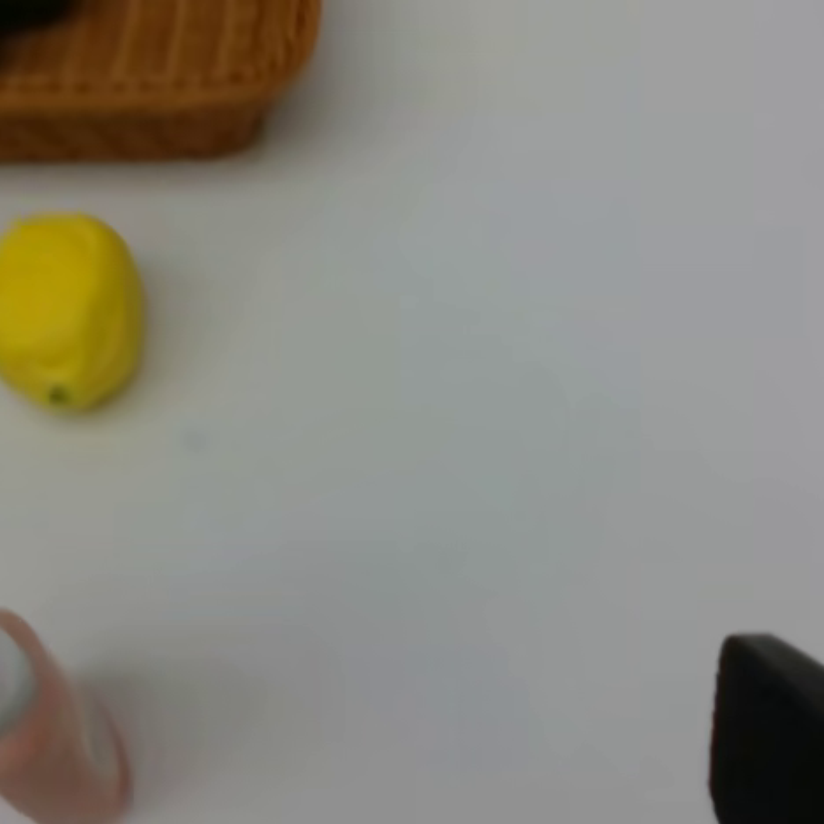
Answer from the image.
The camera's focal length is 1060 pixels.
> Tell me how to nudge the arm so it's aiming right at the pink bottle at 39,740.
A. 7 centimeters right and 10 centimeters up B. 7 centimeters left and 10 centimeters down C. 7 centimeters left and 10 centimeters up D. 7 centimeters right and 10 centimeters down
B
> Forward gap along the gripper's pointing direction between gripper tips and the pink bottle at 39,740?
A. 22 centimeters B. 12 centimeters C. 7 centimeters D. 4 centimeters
B
